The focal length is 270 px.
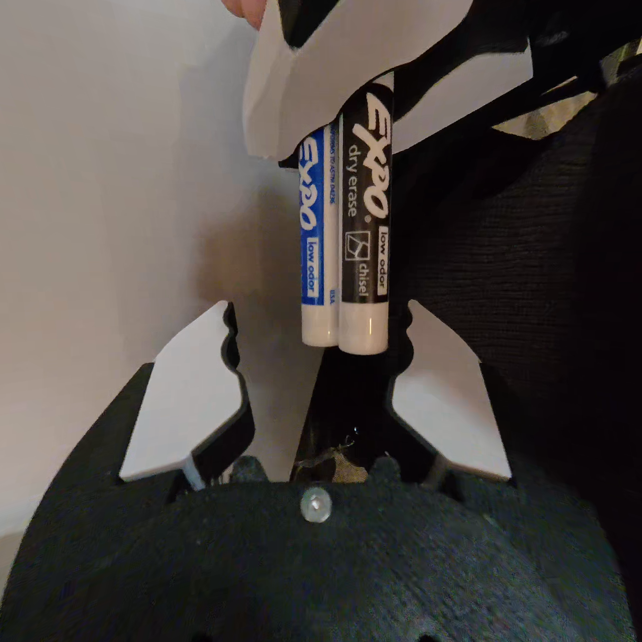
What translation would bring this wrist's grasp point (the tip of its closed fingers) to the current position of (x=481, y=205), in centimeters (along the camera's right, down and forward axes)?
(11.9, -7.5, 5.3)

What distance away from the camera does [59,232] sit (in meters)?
0.117

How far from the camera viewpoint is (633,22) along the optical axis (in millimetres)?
66

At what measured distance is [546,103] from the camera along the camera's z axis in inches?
17.47

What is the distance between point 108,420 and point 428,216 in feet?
0.763

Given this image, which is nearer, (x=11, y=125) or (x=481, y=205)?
(x=11, y=125)

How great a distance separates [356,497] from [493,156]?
26.7cm

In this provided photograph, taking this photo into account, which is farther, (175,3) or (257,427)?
(257,427)

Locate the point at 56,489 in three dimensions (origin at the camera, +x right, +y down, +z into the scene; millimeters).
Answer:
(-55, 35, 55)

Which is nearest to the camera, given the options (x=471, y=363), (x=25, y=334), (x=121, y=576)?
(x=121, y=576)

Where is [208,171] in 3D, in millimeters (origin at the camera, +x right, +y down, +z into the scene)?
(-59, -78, 141)

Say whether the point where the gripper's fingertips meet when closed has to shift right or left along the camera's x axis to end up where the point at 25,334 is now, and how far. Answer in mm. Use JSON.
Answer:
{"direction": "left", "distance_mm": 128}

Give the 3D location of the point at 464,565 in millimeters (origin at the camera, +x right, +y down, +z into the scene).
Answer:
(23, 39, 43)

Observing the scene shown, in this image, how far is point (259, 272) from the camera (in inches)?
6.54

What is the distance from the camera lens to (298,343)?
19.1 centimetres

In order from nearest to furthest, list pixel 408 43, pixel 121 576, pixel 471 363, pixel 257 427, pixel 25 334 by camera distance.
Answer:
pixel 121 576
pixel 408 43
pixel 471 363
pixel 25 334
pixel 257 427

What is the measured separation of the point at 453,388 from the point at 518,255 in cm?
15.2

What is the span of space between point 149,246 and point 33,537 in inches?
4.71

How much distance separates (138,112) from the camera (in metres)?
0.122

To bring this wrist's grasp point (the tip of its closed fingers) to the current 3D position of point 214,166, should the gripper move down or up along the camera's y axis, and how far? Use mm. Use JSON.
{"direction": "up", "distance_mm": 73}

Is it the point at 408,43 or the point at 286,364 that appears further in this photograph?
the point at 286,364

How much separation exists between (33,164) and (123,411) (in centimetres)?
11.5

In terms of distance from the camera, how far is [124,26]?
11.4cm

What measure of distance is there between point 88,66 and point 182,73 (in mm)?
36

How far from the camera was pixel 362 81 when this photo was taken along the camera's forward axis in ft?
0.241

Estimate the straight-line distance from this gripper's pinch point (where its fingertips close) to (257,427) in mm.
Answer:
103

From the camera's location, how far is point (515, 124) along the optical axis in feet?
4.021
